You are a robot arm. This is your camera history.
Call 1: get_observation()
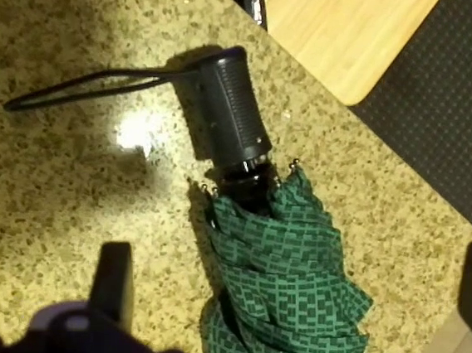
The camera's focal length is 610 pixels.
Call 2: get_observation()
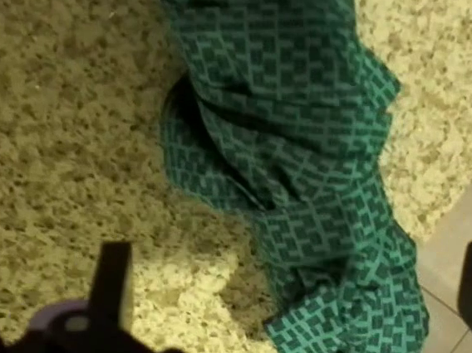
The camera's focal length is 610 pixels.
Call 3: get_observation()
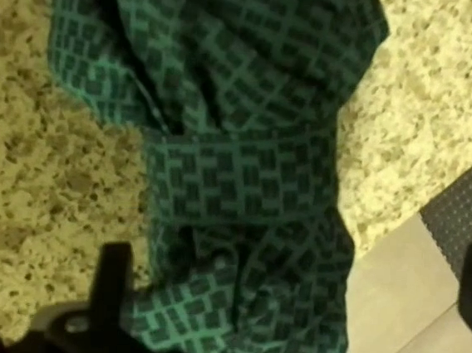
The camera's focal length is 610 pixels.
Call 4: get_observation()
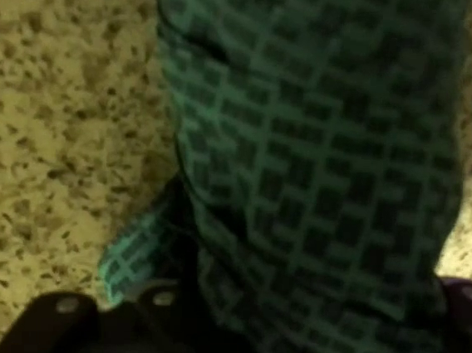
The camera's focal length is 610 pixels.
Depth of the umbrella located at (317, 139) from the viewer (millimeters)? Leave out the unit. 104
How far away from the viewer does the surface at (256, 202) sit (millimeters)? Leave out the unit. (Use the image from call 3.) 157
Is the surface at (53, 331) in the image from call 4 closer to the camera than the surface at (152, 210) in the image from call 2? Yep
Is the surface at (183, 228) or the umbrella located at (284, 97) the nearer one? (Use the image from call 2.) umbrella located at (284, 97)
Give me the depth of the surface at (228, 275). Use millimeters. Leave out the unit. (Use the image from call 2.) 282
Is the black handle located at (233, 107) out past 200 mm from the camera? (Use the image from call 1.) Yep
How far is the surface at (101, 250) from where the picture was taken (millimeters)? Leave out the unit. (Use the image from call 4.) 160
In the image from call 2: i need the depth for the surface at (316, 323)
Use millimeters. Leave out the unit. 235
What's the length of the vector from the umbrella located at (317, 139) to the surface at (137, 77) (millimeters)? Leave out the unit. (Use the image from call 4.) 62
